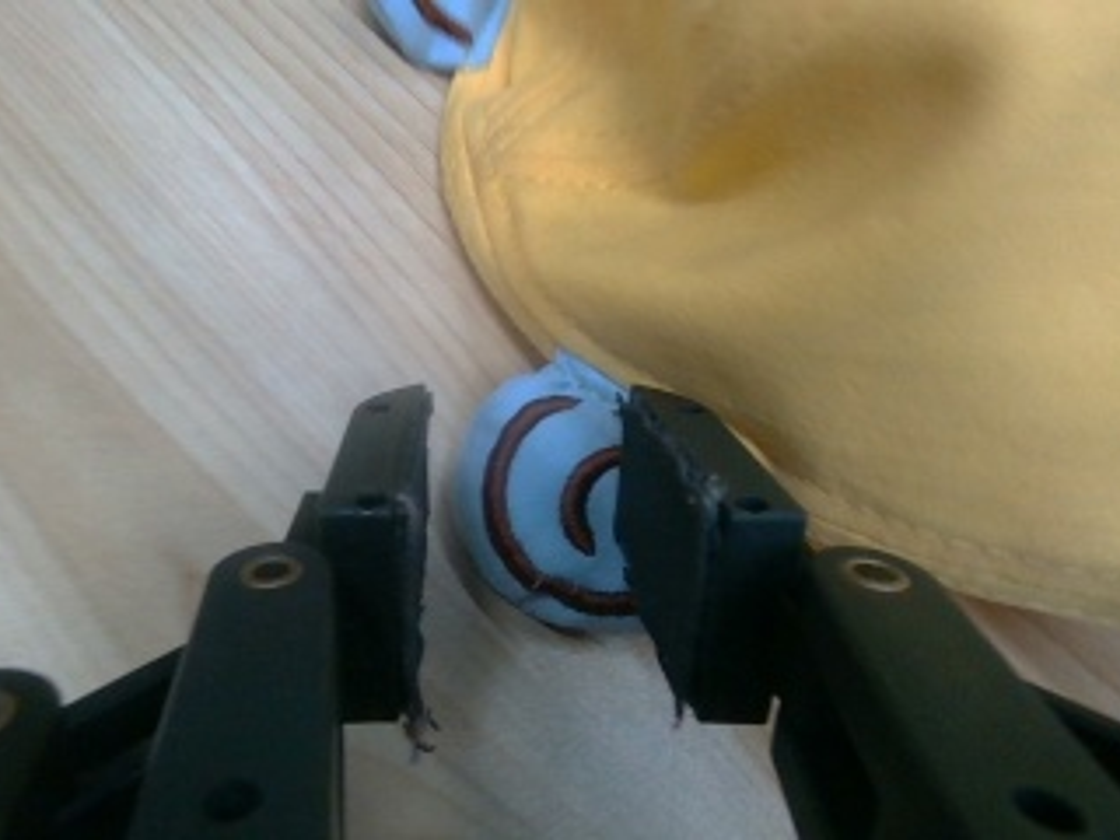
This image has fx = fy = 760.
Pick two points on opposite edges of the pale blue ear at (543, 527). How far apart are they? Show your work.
Physical size ≈ 3.8 cm
Opposite edges: (532, 374), (551, 622)
Apparent size = √((551 − 532)² + (622 − 374)²) = 249 px
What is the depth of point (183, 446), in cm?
11.7
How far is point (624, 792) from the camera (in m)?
0.112
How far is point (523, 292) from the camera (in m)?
0.132
